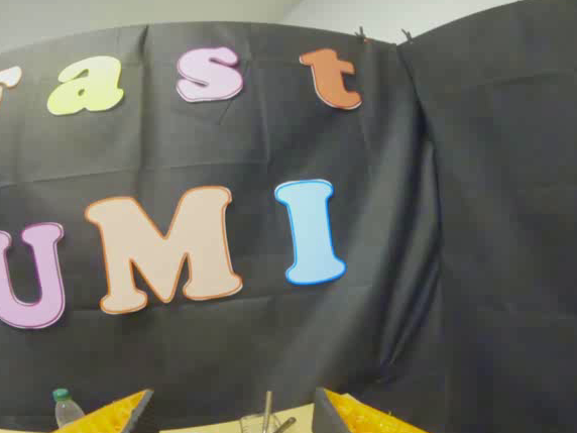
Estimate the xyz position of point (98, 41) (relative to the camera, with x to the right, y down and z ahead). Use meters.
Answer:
(-0.553, -0.672, 0.780)

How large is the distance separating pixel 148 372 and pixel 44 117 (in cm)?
84.7

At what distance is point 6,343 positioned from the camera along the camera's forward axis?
0.56 meters

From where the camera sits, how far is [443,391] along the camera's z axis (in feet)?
2.76

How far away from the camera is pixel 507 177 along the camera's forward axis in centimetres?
75.6

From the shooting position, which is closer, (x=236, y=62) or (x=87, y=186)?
(x=87, y=186)

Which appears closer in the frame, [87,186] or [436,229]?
[87,186]

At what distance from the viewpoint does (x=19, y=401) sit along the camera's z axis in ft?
1.75

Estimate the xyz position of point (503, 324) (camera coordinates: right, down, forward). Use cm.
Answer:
(59.8, 29.6, 71.5)

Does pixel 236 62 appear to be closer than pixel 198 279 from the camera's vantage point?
No

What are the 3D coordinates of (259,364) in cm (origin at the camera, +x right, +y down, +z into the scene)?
(-6.6, 43.6, 77.1)

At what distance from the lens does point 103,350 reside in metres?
0.65

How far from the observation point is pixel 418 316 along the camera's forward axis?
2.934 feet

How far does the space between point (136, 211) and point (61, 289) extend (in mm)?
293

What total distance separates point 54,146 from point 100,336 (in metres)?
0.58

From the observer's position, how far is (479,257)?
2.698 ft

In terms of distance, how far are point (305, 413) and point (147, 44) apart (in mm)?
1270

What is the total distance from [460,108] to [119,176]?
1000 mm

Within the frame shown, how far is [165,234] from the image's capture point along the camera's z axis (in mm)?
754

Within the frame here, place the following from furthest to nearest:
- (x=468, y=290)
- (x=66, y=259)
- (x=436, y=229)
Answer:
(x=436, y=229), (x=468, y=290), (x=66, y=259)

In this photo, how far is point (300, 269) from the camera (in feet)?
2.76

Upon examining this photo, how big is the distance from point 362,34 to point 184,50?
682 mm

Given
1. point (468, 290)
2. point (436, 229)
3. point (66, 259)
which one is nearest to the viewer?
point (66, 259)
